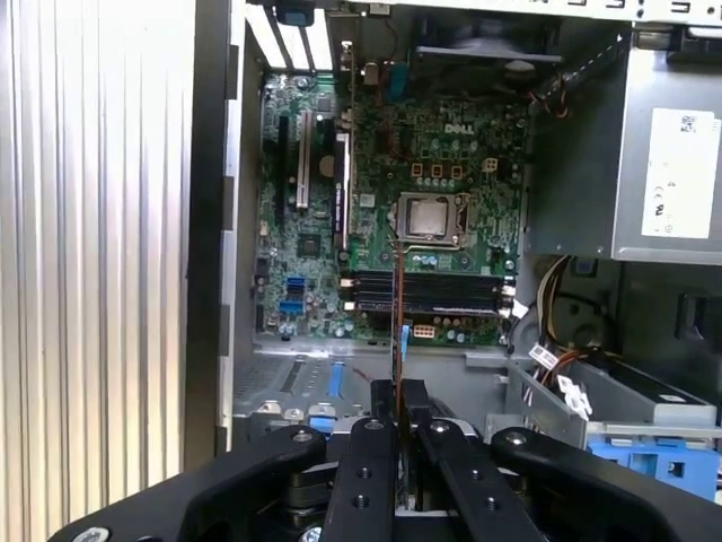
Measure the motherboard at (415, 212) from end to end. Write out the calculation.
Physical size ≈ 24.6 cm
Opposite edges: (259, 205), (521, 217)
Size in the image = √((521 - 259)² + (217 - 205)²) = 262 px
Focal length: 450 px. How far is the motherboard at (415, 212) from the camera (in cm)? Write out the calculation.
Distance from the camera = focal length · physical size / size in the image = 450 · 24.6 / 262 = 42.3 cm
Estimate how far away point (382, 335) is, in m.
0.429
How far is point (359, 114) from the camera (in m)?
0.411
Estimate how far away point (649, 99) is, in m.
0.273
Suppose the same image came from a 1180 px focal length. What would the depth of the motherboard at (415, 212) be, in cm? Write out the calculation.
Distance from the camera = focal length · physical size / size in the image = 1180 · 24.6 / 262 = 110.8 cm
